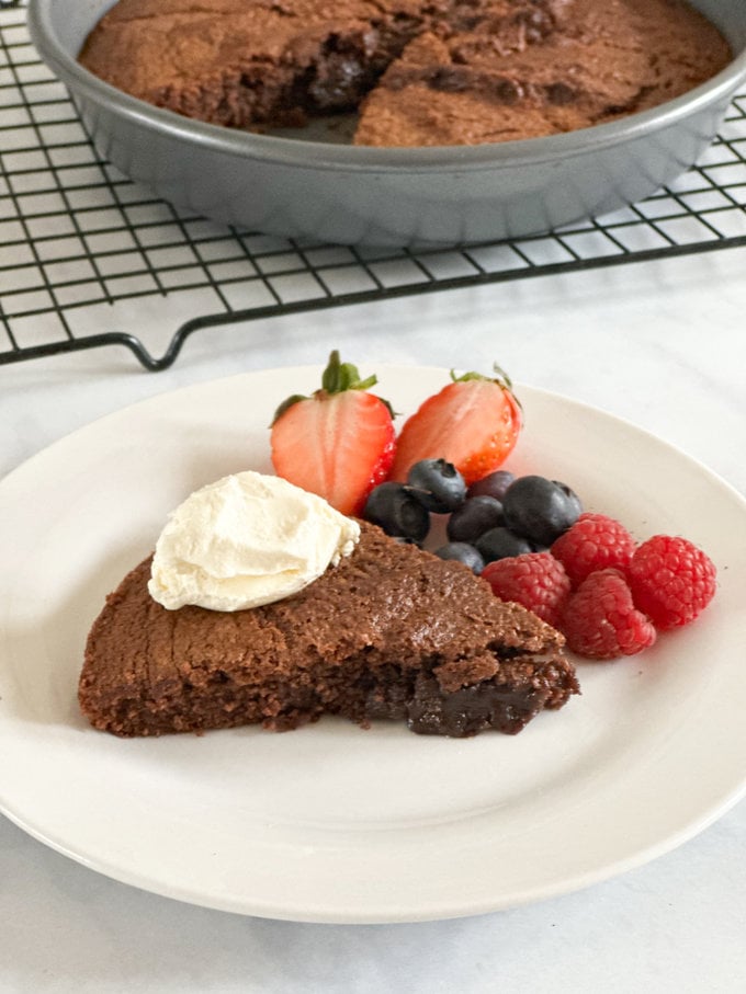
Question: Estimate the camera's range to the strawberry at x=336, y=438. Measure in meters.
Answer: 0.440 meters

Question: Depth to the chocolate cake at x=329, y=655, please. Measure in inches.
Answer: 15.5 inches

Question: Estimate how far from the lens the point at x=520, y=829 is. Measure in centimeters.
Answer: 36.2 centimeters

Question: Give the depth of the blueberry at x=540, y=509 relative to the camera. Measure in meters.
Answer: 0.424 meters

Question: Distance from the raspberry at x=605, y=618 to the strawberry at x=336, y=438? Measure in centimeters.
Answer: 8.1 centimeters

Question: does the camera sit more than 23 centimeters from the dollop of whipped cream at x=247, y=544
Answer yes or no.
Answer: yes

